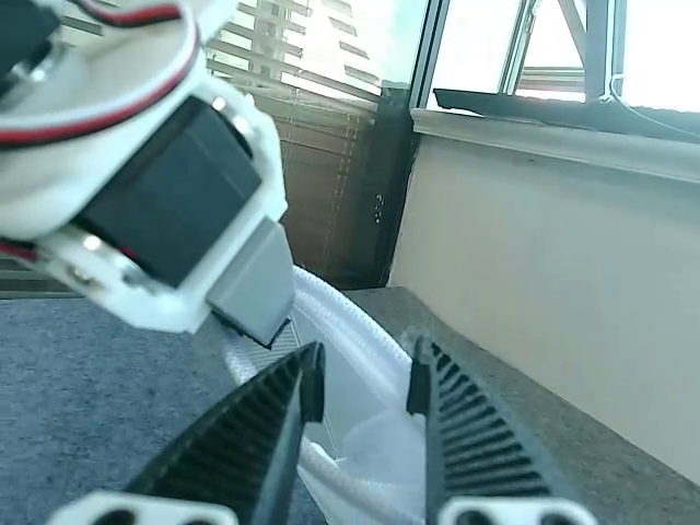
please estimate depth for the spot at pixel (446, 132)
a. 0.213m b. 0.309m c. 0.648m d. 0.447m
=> c.
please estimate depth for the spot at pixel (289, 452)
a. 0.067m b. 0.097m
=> b.
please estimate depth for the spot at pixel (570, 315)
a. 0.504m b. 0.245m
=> a.
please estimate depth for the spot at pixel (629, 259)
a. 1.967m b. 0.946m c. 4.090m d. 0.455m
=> d.
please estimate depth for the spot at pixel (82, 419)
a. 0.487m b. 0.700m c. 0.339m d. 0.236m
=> c.
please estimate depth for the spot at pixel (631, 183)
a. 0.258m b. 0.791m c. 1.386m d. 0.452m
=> d.
